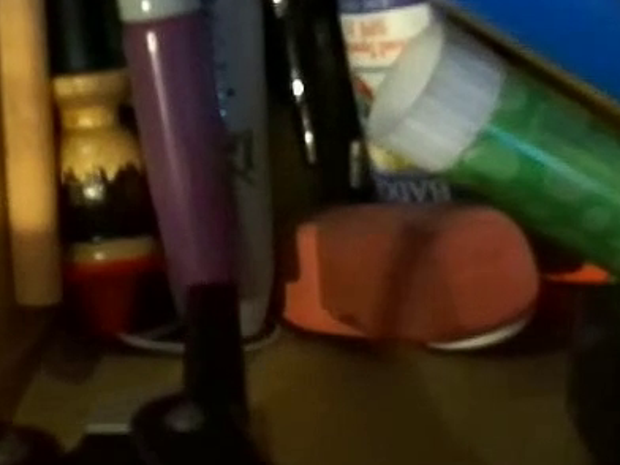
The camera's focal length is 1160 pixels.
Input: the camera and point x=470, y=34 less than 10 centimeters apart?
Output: no
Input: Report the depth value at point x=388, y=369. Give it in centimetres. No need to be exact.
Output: 18 centimeters
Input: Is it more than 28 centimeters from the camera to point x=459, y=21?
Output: no
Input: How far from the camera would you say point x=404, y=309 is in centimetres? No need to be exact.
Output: 18 centimeters
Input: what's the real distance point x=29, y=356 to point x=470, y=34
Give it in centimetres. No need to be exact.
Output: 8 centimeters
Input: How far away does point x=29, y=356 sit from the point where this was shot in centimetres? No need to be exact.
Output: 18 centimeters
